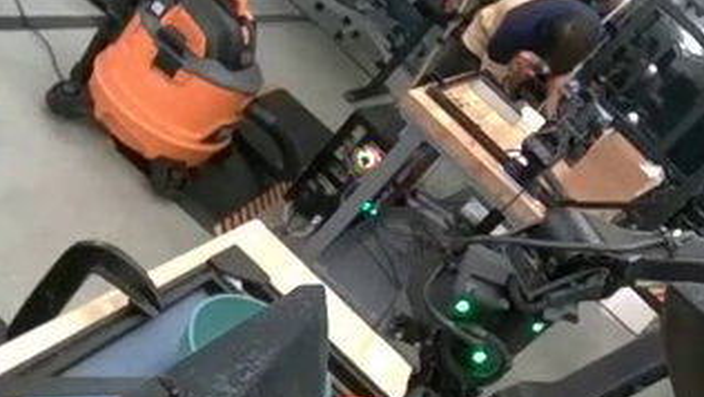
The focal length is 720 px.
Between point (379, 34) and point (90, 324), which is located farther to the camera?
point (379, 34)

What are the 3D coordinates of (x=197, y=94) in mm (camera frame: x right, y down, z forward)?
(-429, -293, 2092)

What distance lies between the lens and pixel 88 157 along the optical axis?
215.8cm

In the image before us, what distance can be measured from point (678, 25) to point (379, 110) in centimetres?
205.1

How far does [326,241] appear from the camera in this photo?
2.118 m

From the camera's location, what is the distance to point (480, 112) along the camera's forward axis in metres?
2.180

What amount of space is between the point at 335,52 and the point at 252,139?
1.925m

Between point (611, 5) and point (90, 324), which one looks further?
point (611, 5)

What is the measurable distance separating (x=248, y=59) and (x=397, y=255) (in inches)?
33.06

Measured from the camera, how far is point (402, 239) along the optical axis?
264.1 cm

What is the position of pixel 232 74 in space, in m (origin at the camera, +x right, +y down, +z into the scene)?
(-0.339, -0.360, 2.147)

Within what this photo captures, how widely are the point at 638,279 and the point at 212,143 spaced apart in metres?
1.787

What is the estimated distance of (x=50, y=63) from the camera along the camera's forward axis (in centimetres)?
238.0

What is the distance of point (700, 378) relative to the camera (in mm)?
89

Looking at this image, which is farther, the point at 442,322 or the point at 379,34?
the point at 379,34

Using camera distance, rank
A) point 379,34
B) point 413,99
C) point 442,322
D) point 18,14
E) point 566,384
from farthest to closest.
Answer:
point 379,34, point 18,14, point 413,99, point 566,384, point 442,322

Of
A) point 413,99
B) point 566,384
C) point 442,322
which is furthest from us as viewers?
point 413,99

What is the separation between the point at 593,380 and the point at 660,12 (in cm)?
348.0

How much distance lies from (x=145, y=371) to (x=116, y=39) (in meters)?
1.742

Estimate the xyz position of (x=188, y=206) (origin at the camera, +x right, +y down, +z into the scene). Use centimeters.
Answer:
(-49.0, 2.3, 226.7)

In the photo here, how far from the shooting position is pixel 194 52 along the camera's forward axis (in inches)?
82.00

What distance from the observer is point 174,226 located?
2169mm

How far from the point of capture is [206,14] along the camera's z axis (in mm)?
2106
